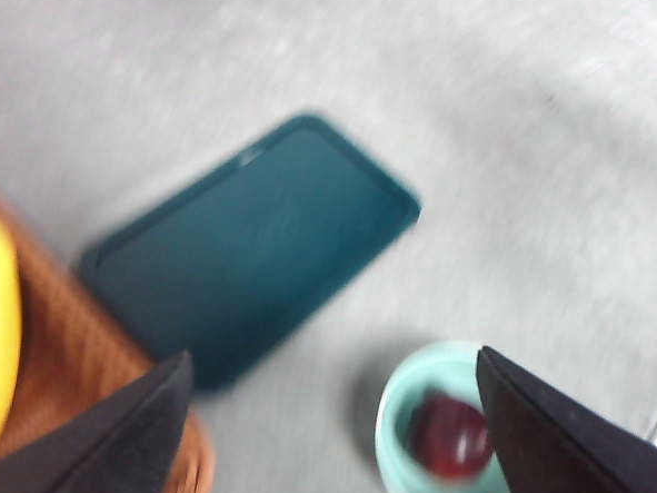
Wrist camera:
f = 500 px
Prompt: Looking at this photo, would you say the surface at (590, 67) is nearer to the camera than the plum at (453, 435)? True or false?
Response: false

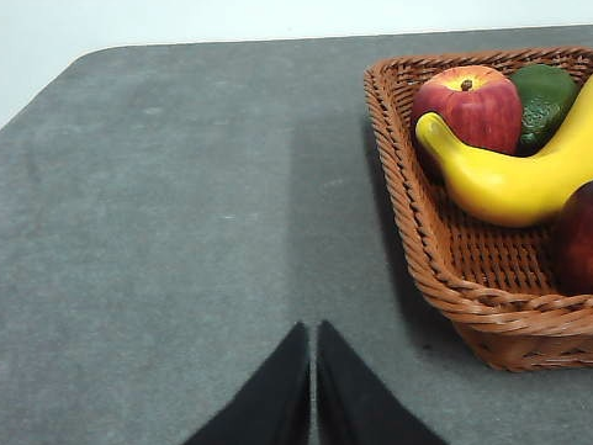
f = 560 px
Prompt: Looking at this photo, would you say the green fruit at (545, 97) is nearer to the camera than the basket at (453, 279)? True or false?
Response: false

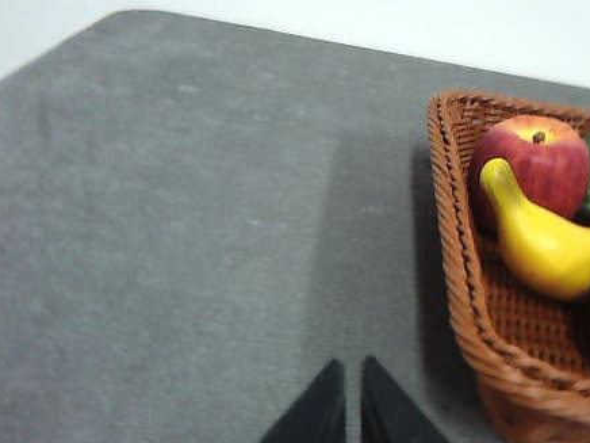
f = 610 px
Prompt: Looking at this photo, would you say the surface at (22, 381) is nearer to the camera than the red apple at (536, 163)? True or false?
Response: true

